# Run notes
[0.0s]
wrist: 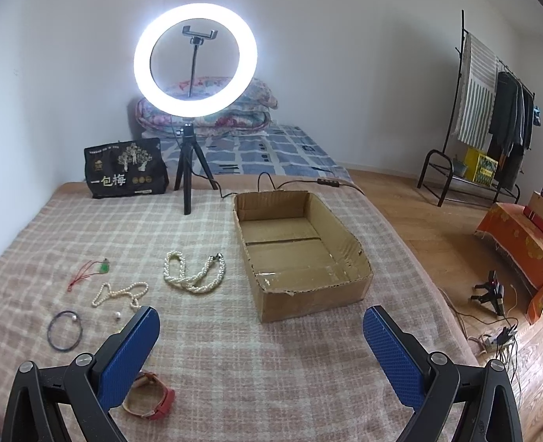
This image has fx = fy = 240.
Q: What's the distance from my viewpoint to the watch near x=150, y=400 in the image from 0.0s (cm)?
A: 18.7 centimetres.
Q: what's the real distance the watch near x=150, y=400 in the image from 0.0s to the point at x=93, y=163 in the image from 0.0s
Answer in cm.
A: 59.4 centimetres.
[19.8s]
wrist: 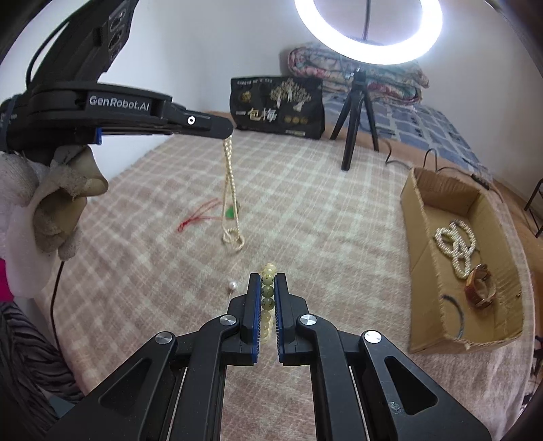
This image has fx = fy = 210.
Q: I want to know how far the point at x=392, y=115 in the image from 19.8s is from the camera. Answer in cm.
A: 66.7 centimetres.
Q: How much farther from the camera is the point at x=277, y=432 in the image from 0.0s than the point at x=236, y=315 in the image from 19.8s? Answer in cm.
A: 9.8 centimetres.
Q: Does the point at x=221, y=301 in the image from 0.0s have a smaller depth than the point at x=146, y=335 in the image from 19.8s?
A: No.
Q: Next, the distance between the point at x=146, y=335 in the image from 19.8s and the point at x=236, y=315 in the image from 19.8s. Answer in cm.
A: 18.0 centimetres.
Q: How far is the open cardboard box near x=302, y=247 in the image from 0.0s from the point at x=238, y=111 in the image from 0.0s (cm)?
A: 97.6 centimetres.
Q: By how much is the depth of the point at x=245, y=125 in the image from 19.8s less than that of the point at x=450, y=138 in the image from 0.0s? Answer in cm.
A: 105.7 centimetres.
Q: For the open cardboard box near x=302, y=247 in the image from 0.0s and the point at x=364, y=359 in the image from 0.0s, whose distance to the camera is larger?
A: The open cardboard box near x=302, y=247 in the image from 0.0s.
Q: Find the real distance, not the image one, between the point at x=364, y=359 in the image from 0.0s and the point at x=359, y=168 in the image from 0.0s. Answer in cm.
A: 187.1 centimetres.
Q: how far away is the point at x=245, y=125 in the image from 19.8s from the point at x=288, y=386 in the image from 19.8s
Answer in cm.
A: 53.8 centimetres.
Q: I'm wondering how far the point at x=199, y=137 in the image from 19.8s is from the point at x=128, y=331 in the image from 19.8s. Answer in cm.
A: 48.4 centimetres.
